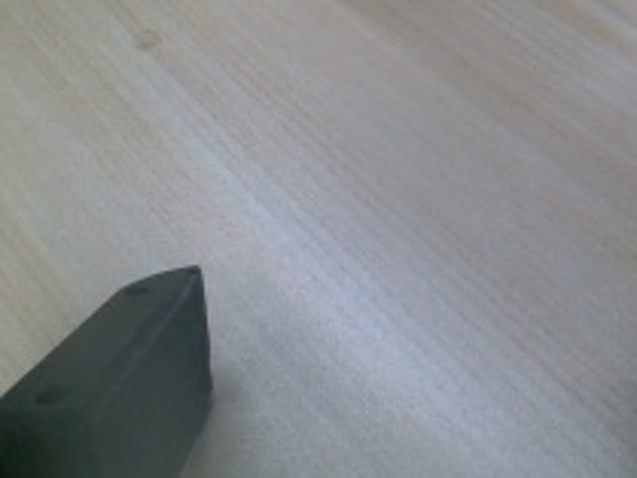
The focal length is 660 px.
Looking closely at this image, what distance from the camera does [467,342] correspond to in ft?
0.34

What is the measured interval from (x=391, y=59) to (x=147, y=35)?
52 millimetres

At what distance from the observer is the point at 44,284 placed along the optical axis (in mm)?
117

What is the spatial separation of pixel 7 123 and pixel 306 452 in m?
0.09

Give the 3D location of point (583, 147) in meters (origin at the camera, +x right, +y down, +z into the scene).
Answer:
(0.050, -0.017, 0.121)

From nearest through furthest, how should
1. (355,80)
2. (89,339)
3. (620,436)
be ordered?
(89,339), (620,436), (355,80)

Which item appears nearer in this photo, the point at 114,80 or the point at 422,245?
the point at 422,245

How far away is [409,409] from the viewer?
0.321 ft

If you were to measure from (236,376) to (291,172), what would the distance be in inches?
1.58

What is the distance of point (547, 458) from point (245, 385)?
47 mm

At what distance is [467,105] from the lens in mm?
129

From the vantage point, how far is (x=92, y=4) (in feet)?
0.51

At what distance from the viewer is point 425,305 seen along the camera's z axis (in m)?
0.11

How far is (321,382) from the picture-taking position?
0.10 meters

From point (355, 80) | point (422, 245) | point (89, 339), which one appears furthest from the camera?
point (355, 80)

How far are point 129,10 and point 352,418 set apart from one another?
0.10 metres

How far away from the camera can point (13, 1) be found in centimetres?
15.8

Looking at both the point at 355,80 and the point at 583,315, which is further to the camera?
the point at 355,80

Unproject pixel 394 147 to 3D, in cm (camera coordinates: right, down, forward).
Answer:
(1.5, -1.7, 12.5)

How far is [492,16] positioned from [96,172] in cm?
8.7

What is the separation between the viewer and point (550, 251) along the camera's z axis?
0.11m

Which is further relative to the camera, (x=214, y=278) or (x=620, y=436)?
(x=214, y=278)

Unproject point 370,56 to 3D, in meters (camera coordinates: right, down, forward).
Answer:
(0.011, -0.038, 0.139)
